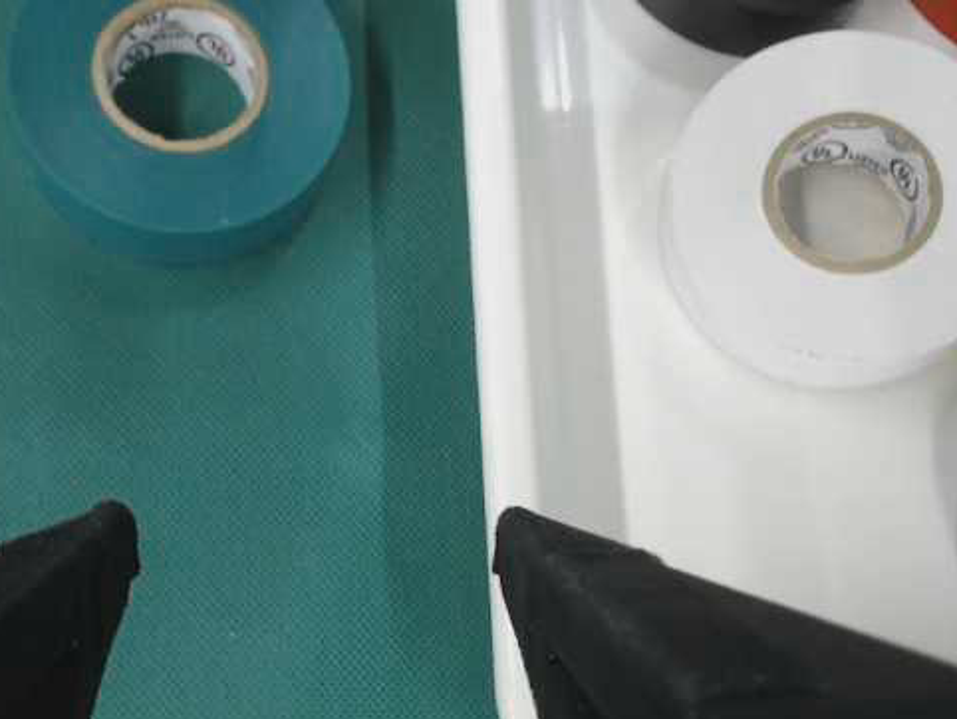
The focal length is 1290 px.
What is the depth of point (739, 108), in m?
0.275
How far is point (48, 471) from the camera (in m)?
0.268
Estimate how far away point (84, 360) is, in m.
0.274
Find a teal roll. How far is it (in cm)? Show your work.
Pixel: (58, 100)
Edge pixels: (22, 131), (344, 131)
Size in pixels = 344 - 22 = 322 px
Physical size: about 6.7 cm
Distance from the camera = focal length * physical size / size in pixels = 1290 * 6.7 / 322 = 26.8 cm
